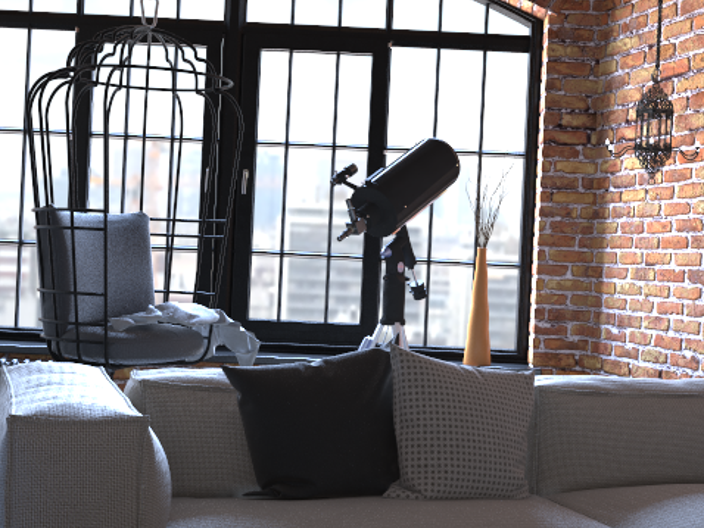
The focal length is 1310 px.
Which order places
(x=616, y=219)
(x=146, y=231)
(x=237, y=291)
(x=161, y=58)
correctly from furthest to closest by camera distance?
(x=161, y=58) → (x=237, y=291) → (x=616, y=219) → (x=146, y=231)

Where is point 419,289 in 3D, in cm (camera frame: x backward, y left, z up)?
(-517, -27, -10)

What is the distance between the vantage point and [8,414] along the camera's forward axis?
2.69 meters

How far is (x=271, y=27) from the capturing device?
243 inches

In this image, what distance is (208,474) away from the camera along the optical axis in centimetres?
321

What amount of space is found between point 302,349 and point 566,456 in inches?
108

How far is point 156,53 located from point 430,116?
9.26 m

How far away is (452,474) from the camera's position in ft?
10.2

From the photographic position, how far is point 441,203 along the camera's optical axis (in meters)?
43.6

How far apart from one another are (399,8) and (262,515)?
41936 mm

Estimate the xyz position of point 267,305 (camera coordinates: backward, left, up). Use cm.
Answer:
(-4383, 281, -138)

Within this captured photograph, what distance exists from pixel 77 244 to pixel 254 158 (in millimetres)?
1793

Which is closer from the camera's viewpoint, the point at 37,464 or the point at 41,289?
the point at 37,464

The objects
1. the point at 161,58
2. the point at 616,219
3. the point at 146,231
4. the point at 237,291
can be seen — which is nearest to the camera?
the point at 146,231

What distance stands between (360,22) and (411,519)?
41830mm

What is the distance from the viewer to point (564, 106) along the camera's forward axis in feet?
19.1

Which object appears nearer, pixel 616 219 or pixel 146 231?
pixel 146 231

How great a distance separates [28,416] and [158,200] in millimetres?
41503

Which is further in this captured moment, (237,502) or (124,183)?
(124,183)

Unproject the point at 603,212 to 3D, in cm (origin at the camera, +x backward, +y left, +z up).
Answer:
(-571, -111, 23)

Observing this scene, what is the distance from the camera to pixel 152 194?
43.5 m

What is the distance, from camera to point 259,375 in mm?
3149

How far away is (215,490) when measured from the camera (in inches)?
127
